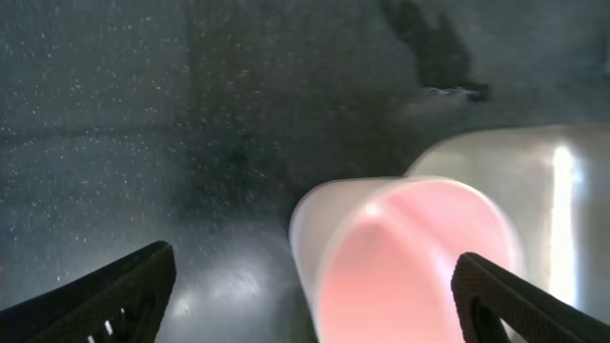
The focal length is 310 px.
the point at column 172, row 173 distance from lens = 15.3 cm
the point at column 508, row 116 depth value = 21.3 cm
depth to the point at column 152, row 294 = 9.1 cm
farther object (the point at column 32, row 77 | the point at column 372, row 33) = the point at column 372, row 33
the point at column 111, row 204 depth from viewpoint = 14.6 cm
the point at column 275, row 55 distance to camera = 16.4 cm
